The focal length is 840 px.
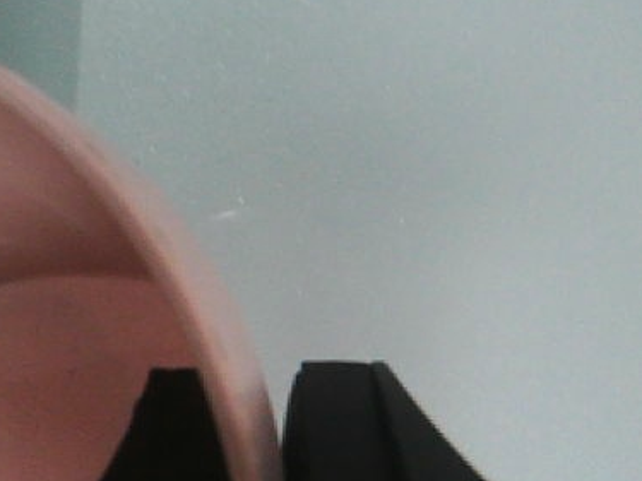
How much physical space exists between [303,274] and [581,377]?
0.292 ft

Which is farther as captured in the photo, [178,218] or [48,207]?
[178,218]

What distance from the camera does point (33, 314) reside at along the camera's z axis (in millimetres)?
149

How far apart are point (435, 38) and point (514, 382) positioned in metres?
0.110

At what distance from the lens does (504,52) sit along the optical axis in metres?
0.270

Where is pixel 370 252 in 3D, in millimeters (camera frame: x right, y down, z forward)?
(16, 4, 269)

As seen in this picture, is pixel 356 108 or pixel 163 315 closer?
pixel 163 315

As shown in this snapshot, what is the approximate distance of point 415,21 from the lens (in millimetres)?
272

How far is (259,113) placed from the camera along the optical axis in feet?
0.884

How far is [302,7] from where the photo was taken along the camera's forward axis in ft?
0.893

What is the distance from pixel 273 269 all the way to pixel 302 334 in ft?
0.074

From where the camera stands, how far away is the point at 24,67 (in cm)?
27.7

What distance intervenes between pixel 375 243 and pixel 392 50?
0.062 m

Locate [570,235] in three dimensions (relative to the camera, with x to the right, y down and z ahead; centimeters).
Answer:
(7.6, -0.2, 26.8)

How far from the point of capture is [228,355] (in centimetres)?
13.7

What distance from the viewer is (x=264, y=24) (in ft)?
0.891

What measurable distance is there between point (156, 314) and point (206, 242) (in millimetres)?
125

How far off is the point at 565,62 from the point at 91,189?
18.2 centimetres

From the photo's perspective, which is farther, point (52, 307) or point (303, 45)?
point (303, 45)

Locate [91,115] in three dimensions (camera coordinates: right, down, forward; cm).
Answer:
(-7.6, -4.1, 27.2)

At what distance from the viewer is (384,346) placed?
0.269m
